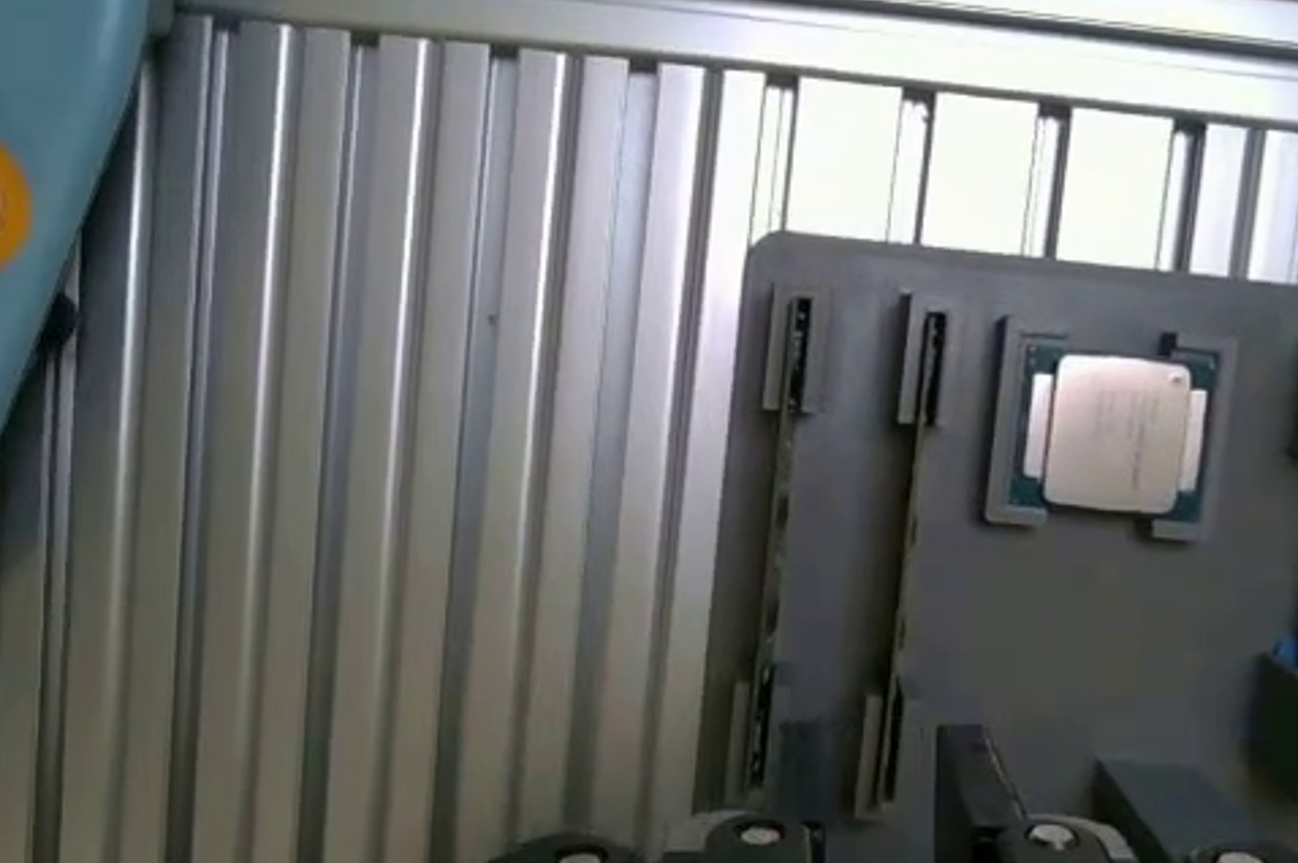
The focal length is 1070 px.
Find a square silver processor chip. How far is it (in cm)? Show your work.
Pixel: (1122, 422)
Opposite edges: (1114, 511), (1130, 360)
Apparent size = sqrt((1130 - 1114)^2 + (511 - 360)^2) = 152 px
Actual size: about 4.2 cm
Distance = focal length * actual size / apparent size = 1070 * 4.2 / 152 = 29.6 cm
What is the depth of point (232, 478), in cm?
31.4
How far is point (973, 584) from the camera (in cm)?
30.9
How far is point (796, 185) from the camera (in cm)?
30.9
